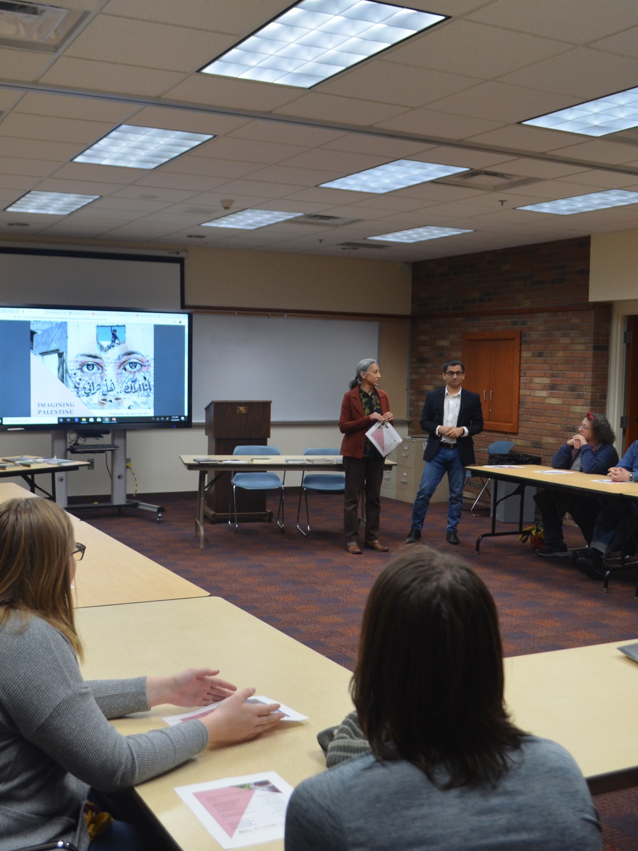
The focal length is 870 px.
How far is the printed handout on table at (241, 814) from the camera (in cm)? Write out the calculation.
Endpoints: (188, 806), (292, 788)
Physical span ≈ 18.4 cm
Apparent span = √((292 − 188)² + (806 − 788)²) = 106 px
Distance from the camera = focal length × physical span ÷ apparent span = 870 × 18.4 ÷ 106 = 151.0 cm
